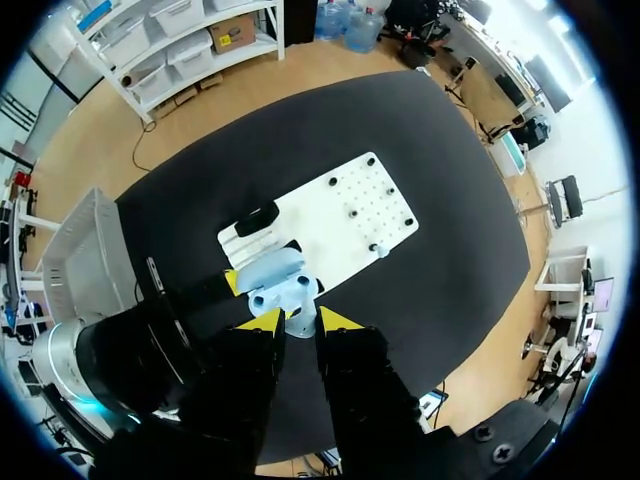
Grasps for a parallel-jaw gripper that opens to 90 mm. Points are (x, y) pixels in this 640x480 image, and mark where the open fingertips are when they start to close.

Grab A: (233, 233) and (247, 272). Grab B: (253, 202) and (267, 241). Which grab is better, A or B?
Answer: B

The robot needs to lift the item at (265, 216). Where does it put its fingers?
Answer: [[252, 209], [266, 237]]

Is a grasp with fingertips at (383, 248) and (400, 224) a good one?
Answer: No

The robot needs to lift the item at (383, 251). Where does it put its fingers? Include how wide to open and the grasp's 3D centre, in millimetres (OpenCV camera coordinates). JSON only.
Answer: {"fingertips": [[368, 260], [382, 241]], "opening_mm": 38, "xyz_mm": [103, 27, 312]}

